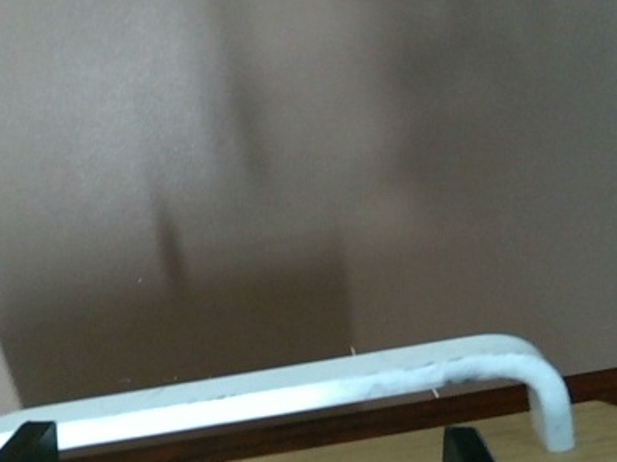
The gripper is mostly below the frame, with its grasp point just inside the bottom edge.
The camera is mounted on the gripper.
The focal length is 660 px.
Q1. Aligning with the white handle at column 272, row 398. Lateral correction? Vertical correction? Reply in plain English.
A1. Jog 4 millimeters right and 5 millimeters up.

